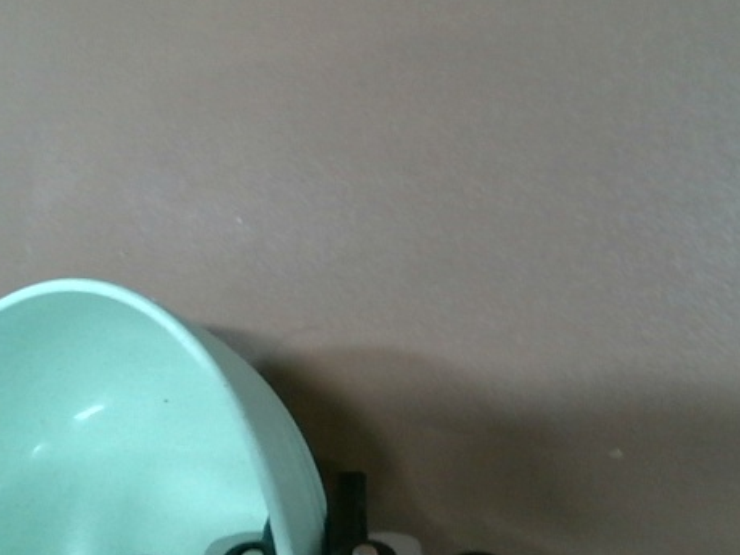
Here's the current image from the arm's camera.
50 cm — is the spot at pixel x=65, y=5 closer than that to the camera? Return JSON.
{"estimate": true}
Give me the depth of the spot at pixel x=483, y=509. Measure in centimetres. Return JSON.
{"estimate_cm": 14.8}
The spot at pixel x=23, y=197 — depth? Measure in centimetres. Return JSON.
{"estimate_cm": 25.5}
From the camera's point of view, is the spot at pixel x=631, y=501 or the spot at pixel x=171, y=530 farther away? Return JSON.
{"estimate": "spot at pixel x=171, y=530"}
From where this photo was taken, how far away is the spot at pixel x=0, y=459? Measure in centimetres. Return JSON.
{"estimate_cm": 17.5}
